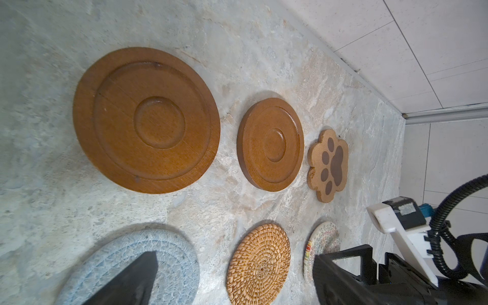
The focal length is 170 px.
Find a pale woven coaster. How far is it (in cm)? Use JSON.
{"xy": [260, 263], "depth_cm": 22.2}
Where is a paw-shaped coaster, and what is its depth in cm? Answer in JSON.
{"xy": [329, 151], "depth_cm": 29.6}
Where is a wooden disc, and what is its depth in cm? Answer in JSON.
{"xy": [146, 120], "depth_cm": 14.0}
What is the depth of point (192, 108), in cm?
15.9
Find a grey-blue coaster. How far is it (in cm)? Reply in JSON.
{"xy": [175, 287], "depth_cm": 16.1}
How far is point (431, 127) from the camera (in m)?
0.542
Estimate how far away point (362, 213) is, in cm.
40.5
